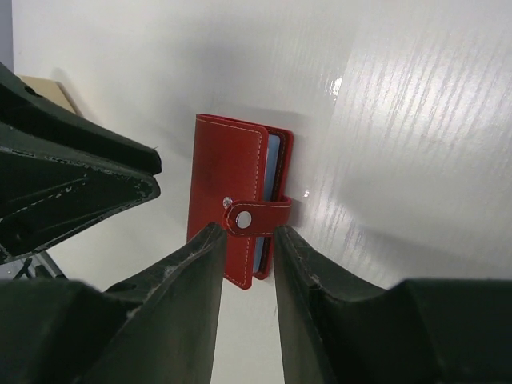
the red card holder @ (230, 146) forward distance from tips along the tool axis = 2.6 inches
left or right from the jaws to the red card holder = left
